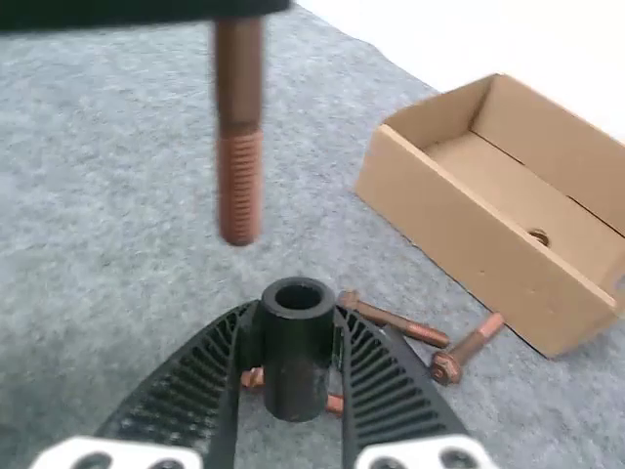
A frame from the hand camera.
viewer distance to pixel (233, 357) (inches):
4
viewer distance to pixel (249, 138) (inches):
4
viewer distance to pixel (192, 383) (inches):
3
